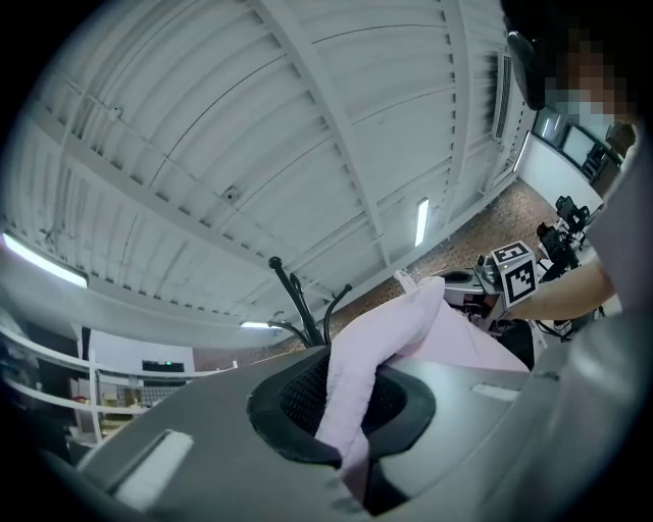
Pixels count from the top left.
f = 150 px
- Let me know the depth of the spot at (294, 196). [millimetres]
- It's 1397 millimetres away.
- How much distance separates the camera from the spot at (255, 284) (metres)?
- The camera is 2.168 metres from the spot at (255, 284).
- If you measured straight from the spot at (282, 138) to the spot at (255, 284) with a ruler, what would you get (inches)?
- Looks like 75.7 inches.
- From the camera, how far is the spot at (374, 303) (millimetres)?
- The camera is 3041 millimetres from the spot at (374, 303).
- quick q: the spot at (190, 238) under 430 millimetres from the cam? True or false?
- false
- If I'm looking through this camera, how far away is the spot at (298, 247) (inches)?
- That's 77.6 inches.
